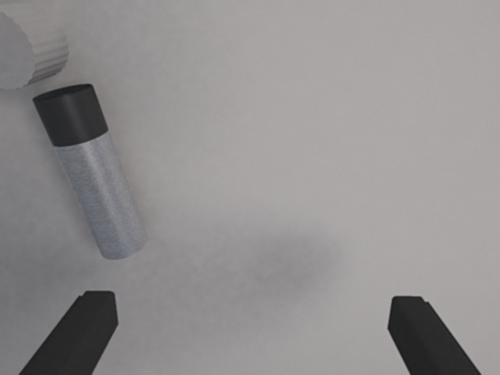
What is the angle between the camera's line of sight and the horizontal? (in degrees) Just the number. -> 60
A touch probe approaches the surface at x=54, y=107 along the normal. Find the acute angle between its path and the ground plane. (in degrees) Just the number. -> 81
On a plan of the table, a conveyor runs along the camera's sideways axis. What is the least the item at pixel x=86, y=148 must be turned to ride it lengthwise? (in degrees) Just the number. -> 80
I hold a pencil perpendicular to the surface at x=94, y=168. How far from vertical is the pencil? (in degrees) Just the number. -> 35
